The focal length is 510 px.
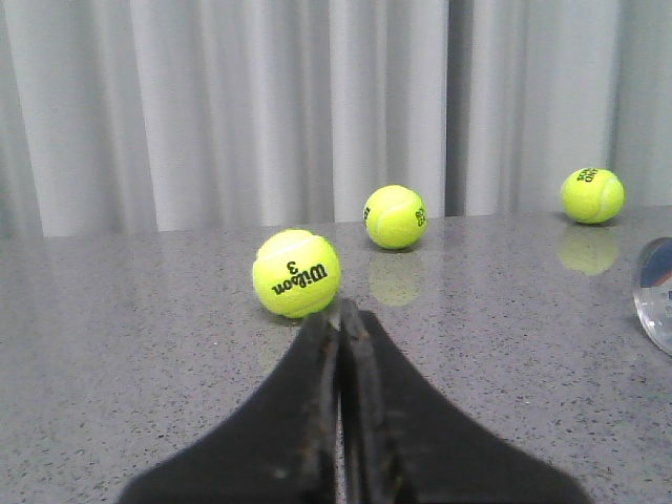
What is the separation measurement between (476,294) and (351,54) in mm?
346

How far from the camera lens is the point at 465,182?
69.4cm

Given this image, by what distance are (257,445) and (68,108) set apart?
677 mm

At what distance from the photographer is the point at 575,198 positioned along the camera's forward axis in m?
0.602

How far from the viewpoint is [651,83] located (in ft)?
2.202

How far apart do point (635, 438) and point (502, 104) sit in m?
0.489

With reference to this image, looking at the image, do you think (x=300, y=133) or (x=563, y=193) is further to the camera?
(x=300, y=133)

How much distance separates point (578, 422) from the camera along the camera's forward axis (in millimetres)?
270

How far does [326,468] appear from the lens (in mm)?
68

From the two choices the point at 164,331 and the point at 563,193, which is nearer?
the point at 164,331

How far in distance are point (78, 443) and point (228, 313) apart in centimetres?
15.9

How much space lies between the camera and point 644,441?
0.833ft

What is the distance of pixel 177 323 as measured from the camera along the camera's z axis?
40.4cm

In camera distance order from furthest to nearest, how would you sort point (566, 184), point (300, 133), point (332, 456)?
point (300, 133)
point (566, 184)
point (332, 456)

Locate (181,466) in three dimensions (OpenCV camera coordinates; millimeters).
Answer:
(-18, 28, 60)

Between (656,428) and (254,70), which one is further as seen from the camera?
(254,70)

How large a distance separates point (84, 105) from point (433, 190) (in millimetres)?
454

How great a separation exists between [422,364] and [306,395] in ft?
0.859

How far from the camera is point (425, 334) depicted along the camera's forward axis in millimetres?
369

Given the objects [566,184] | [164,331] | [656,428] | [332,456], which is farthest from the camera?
[566,184]

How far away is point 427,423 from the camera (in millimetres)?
72

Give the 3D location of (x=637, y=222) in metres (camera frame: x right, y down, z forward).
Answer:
(0.358, -0.008, 0.618)

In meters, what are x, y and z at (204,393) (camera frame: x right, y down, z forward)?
(-0.079, 0.098, 0.310)
